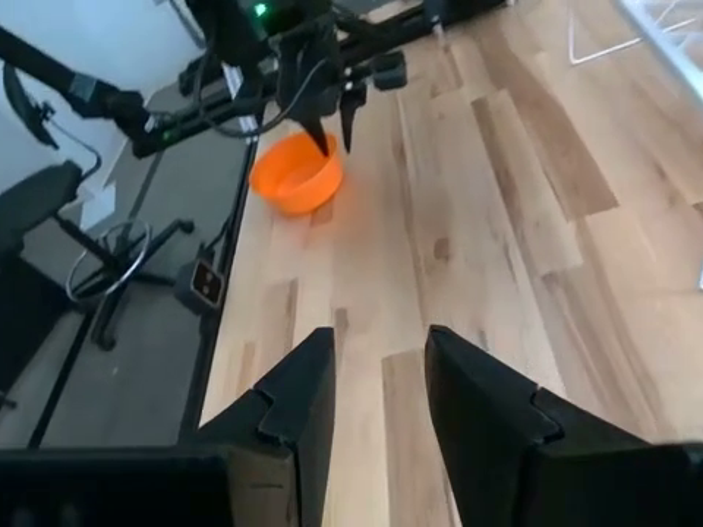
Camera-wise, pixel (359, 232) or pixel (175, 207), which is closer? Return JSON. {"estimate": "pixel (359, 232)"}
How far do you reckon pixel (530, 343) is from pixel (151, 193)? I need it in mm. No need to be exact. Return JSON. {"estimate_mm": 2770}
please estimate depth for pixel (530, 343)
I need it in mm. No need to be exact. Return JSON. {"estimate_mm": 358}
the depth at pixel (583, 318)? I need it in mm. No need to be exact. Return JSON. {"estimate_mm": 354}
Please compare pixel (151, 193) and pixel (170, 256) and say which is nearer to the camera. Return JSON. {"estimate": "pixel (170, 256)"}
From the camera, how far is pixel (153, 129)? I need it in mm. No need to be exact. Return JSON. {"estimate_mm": 874}
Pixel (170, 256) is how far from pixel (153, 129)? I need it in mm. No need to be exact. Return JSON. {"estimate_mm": 1430}
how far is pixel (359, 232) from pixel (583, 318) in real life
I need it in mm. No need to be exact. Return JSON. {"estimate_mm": 242}
